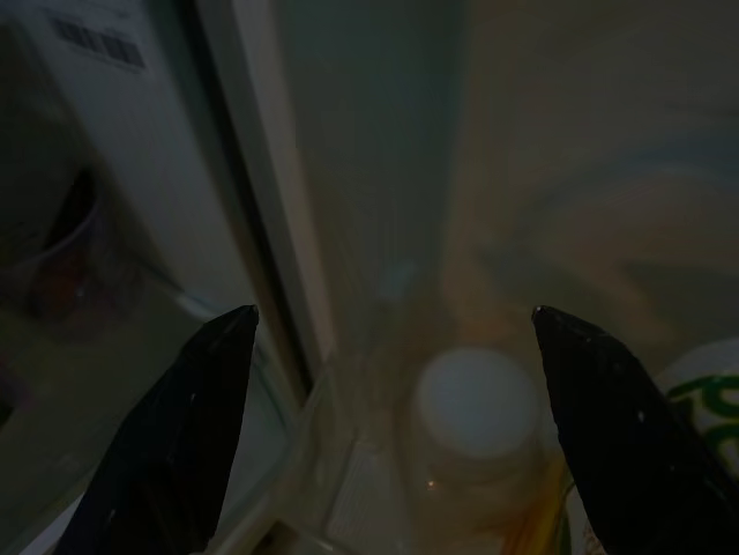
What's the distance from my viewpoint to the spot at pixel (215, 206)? Roughly 20.7 centimetres.
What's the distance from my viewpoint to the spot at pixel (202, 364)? Roughly 8.0 centimetres.
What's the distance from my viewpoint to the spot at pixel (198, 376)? Roughly 7.8 centimetres.
